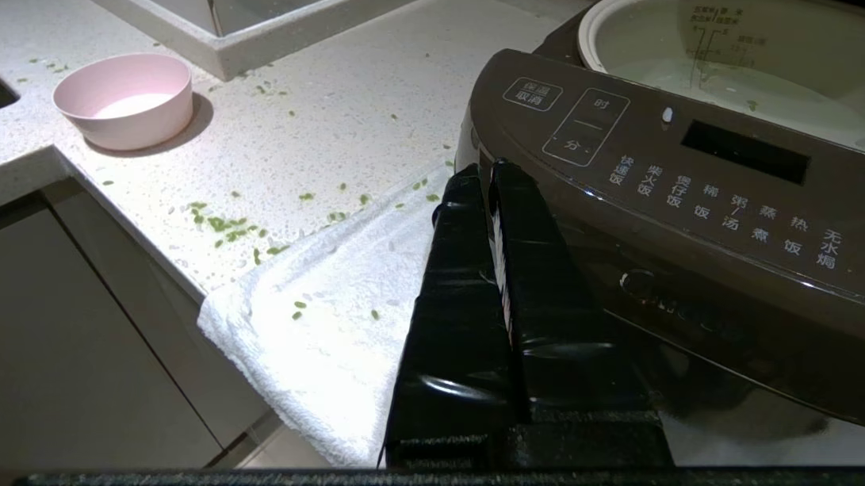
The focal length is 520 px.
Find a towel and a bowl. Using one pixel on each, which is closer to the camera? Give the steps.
Towel: at (315, 360), depth ≈ 33.1 cm
Bowl: at (124, 98), depth ≈ 54.3 cm
Depths: 33.1 < 54.3
Closer to the camera: towel
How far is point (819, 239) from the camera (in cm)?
15.8
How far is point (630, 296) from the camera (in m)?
0.171
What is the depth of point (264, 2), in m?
0.584
